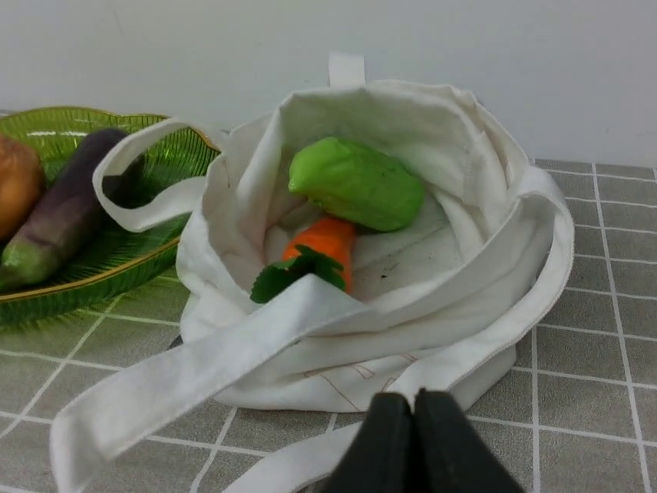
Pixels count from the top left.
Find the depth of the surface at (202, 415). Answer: roughly 335 mm
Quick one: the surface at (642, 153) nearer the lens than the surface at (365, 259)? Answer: no
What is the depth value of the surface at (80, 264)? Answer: roughly 417 mm
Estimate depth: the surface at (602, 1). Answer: roughly 488 mm
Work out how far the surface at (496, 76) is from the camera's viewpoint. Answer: roughly 533 mm
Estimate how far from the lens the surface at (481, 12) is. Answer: roughly 499 mm
